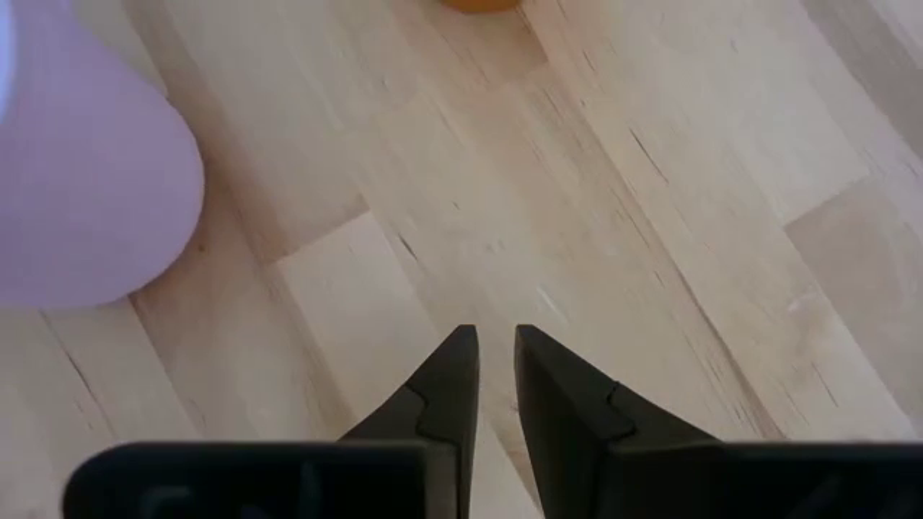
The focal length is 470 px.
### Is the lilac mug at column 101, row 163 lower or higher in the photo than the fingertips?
Higher.

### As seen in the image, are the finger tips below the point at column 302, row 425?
No.

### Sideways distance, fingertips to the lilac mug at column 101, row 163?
Left 97 millimetres.

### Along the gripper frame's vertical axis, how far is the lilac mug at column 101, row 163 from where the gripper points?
Up 39 millimetres.

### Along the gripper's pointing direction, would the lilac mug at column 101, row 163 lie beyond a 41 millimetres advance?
No.

